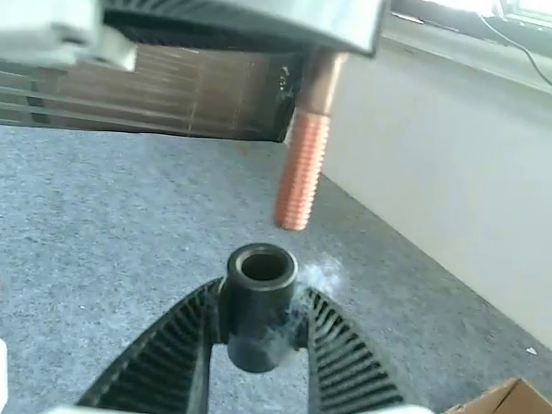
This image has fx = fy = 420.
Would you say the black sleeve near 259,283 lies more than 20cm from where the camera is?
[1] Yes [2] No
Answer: [2] No
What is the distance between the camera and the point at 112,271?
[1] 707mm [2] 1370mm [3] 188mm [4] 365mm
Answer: [4] 365mm
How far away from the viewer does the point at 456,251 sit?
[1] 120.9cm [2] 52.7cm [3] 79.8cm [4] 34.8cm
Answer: [2] 52.7cm
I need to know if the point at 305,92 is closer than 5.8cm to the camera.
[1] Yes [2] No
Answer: [2] No
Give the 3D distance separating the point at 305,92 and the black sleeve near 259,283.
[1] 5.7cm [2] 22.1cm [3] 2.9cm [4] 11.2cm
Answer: [1] 5.7cm
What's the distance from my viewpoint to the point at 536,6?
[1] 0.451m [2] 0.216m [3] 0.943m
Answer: [1] 0.451m
